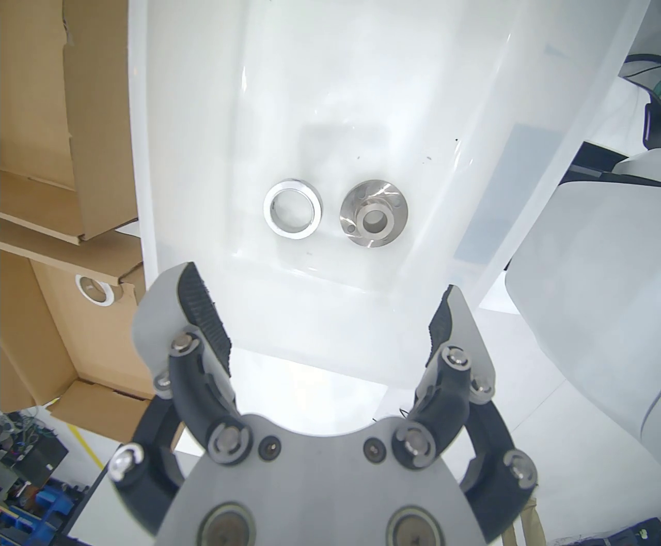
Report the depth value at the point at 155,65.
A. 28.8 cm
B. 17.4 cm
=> B
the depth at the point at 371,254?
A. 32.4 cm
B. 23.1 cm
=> B
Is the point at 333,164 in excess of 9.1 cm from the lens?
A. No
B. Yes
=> B
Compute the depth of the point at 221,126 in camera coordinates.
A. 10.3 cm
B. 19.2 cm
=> B
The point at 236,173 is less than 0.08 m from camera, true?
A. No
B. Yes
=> A
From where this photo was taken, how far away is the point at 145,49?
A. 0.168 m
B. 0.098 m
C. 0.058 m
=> A
